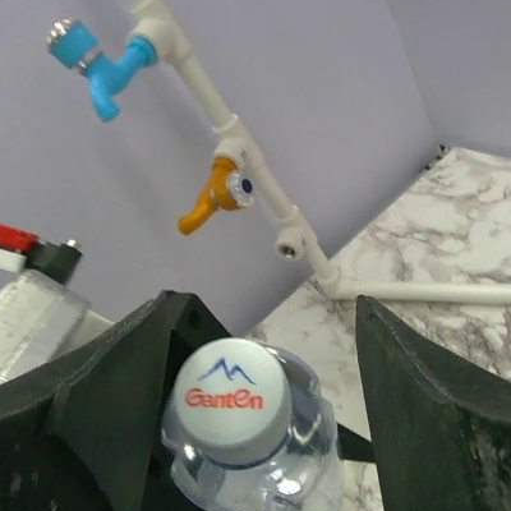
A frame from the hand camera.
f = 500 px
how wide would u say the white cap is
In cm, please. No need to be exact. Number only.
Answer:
3
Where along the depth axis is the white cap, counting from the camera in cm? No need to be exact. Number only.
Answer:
14
